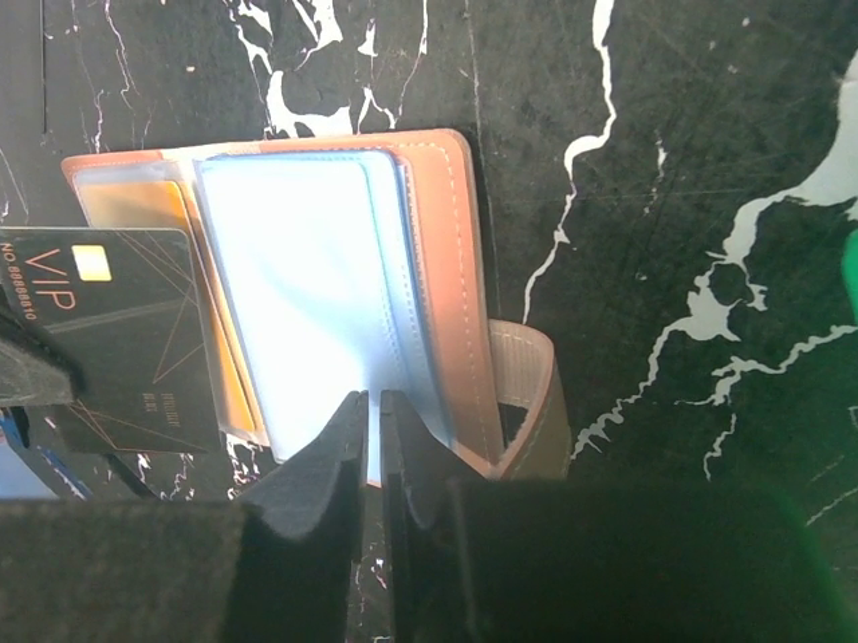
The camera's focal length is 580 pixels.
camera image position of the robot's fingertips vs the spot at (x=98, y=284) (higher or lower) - Lower.
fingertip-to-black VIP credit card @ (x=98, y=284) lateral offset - 7.8 centimeters to the left.
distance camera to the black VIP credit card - 16.4 centimeters.
